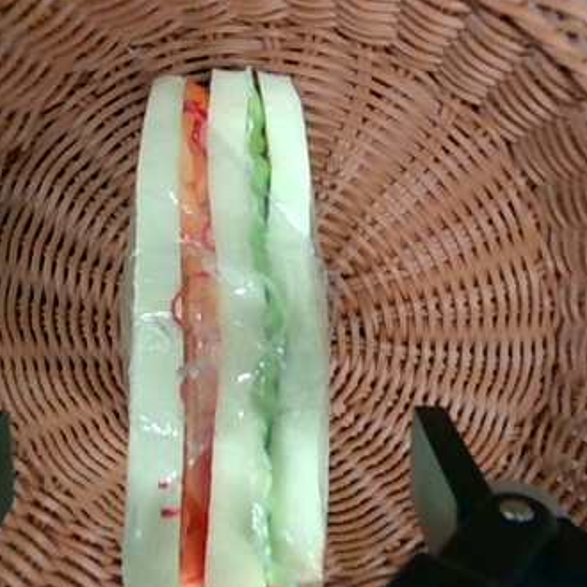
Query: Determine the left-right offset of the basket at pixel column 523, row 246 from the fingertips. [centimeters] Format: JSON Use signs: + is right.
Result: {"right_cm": 9.0}
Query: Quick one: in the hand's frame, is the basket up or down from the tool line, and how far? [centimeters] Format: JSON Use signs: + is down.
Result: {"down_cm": -2.0}
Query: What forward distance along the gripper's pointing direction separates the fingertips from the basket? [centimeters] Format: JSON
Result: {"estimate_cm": 8.5}
